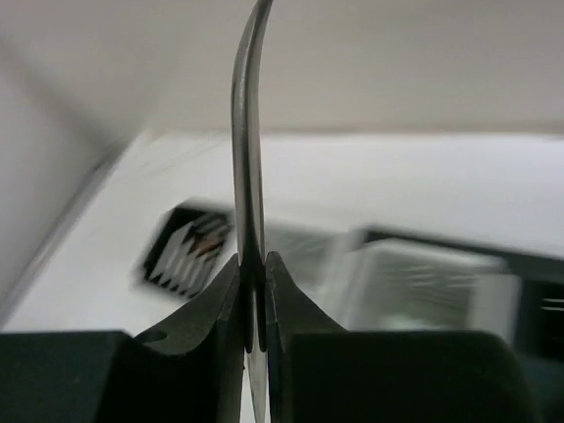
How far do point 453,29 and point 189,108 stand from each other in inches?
15.85

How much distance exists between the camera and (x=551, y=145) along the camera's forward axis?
383mm

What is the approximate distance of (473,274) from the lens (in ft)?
0.760

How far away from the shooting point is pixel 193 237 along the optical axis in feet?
1.142

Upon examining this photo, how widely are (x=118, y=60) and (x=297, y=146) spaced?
0.304 meters

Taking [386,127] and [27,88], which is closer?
[386,127]

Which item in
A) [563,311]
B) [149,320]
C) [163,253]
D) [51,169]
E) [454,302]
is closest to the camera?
[563,311]

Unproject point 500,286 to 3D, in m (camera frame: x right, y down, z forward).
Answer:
(0.118, 0.040, 0.210)

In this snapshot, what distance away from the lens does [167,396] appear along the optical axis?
42 millimetres

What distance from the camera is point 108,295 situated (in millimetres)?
516

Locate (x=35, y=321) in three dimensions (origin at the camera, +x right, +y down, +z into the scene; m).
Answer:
(-0.357, 0.160, 0.548)

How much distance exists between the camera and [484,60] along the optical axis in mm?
360

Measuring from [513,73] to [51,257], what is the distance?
683mm

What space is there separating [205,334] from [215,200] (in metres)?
0.470

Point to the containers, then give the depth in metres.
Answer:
(417, 277), 0.269 metres

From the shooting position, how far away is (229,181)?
54.6 cm

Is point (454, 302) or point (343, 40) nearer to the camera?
point (454, 302)

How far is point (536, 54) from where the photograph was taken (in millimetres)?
338
